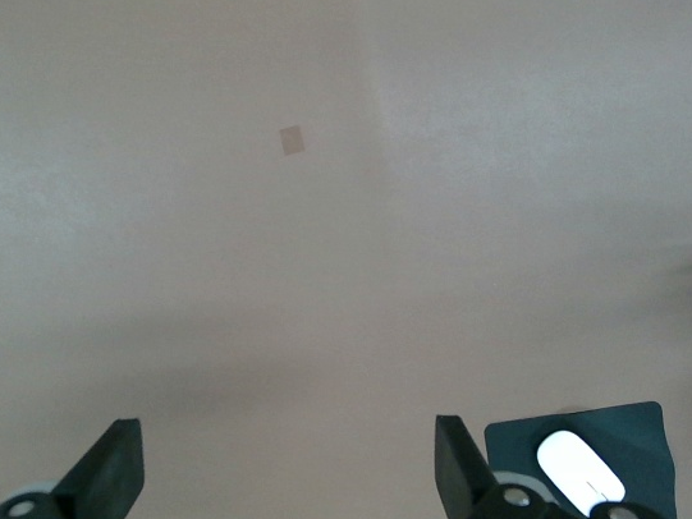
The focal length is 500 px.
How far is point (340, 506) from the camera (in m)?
0.581
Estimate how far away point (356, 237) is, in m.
0.564
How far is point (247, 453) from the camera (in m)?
0.579
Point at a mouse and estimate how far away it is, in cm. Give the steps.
Location: (569, 463)
Opposite edges: (560, 490), (598, 455)
Size in pixels = √((598 - 560)² + (490 - 455)²) = 52 px
True size ≈ 5.7 cm
Depth = focal length × true size / size in pixels = 500 × 5.7 / 52 = 54.8 cm
